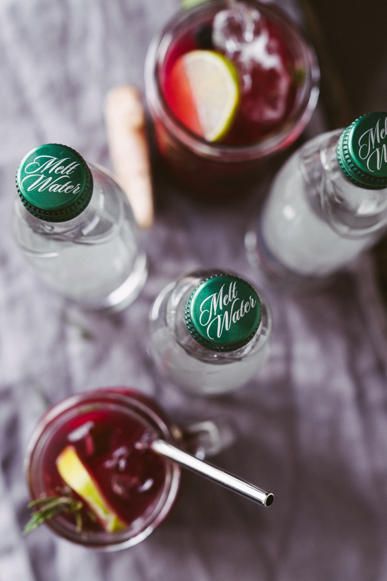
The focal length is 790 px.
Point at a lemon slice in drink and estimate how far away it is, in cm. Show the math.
Pixel: (204, 93)
Edge pixels: (195, 51), (213, 140)
Size in pixels = sqrt((213 - 195)^2 + (140 - 51)^2) = 91 px
Physical size ≈ 4.5 cm
Distance = focal length * physical size / size in pixels = 790 * 4.5 / 91 = 39.1 cm
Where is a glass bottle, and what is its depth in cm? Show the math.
Pixel: (78, 228)
Edge pixels: (32, 150), (123, 307)
Size in pixels = sqrt((123 - 32)^2 + (307 - 150)^2) = 181 px
Physical size ≈ 7.9 cm
Distance = focal length * physical size / size in pixels = 790 * 7.9 / 181 = 34.5 cm
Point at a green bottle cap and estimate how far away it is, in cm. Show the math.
Pixel: (223, 312)
Edge pixels: (203, 346), (243, 280)
Size in pixels = sqrt((243 - 203)^2 + (346 - 280)^2) = 77 px
Physical size ≈ 3.0 cm
Distance = focal length * physical size / size in pixels = 790 * 3.0 / 77 = 30.8 cm
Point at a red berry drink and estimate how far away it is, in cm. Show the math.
Pixel: (104, 467)
Edge pixels: (84, 394), (124, 546)
Size in pixels = sqrt((124 - 84)^2 + (546 - 394)^2) = 157 px
Physical size ≈ 7.4 cm
Distance = focal length * physical size / size in pixels = 790 * 7.4 / 157 = 37.2 cm
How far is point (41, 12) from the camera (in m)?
0.434
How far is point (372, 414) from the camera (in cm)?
42.8
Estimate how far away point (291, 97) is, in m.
0.404
